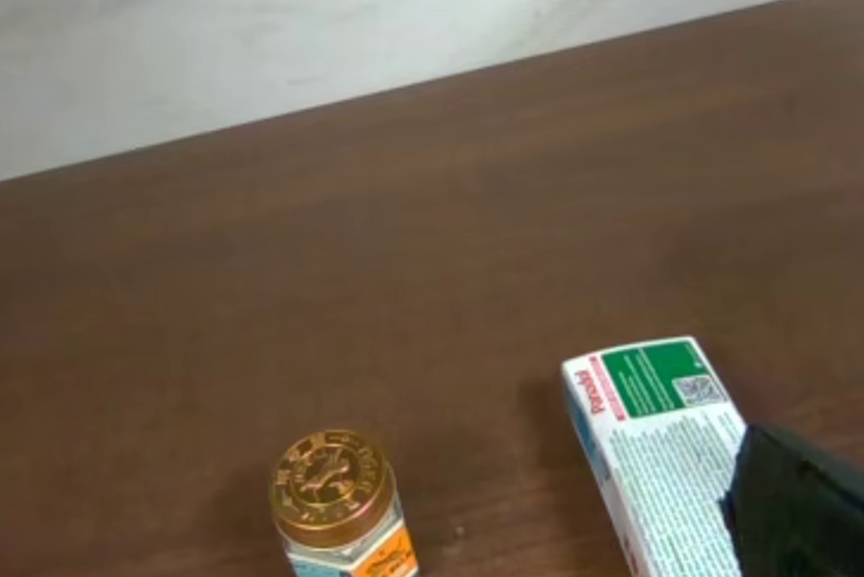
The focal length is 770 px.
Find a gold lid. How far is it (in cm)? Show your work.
Location: (333, 478)
Edges: (271, 489), (395, 489)
Size in pixels = 395 − 271 = 124 px
True size ≈ 4.0 cm
Depth = focal length × true size ÷ size in pixels = 770 × 4.0 ÷ 124 = 24.8 cm
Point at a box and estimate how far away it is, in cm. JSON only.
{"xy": [651, 407], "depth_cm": 26.7}
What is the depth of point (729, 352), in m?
0.32
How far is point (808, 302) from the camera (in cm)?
33.2
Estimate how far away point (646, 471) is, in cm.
24.7
